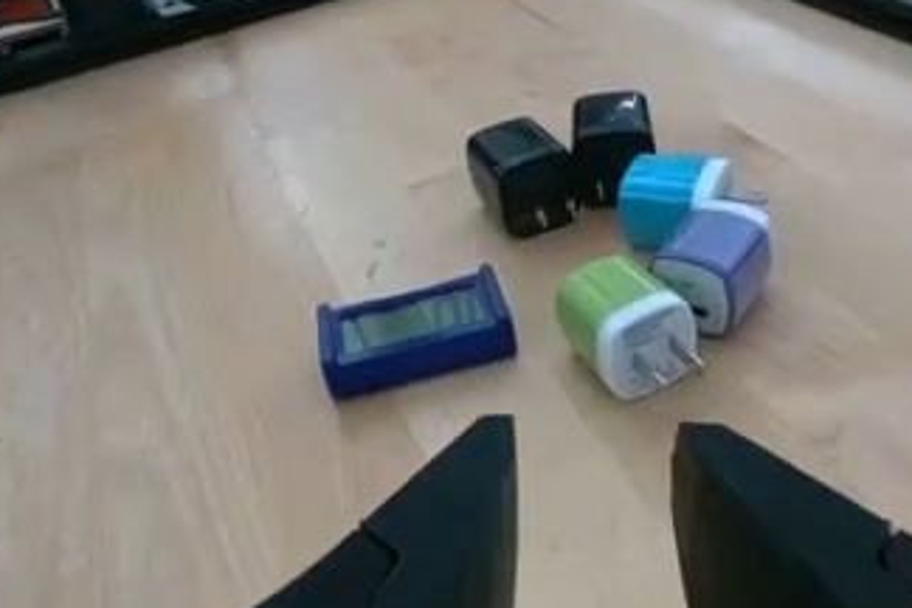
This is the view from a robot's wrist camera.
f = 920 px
> Which way is the black plug @ (519, 161) from the fingertips, left or right, and how far? Tell me briefly.
Roughly 0.006m left.
> Tell me whether the jaws would still fall short of the black plug @ (519, 161) once pushed 0.1m along their axis.
Yep
